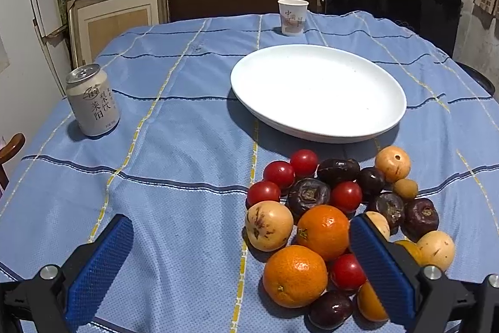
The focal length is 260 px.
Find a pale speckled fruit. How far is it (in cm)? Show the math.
Location: (269, 224)
Edge pixels: (245, 226), (292, 226)
Span in the image = 292 - 245 = 47 px
Real span: about 3.8 cm
Depth = focal length * real span / span in the image = 260 * 3.8 / 47 = 21.0 cm
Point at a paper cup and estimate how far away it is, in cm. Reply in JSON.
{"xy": [292, 10], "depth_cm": 54.2}
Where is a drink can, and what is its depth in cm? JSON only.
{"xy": [88, 88], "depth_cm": 29.3}
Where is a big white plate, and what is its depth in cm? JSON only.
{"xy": [312, 92], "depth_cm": 38.4}
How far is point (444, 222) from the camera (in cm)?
20.6
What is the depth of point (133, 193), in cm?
26.1
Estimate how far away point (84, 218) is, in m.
0.236
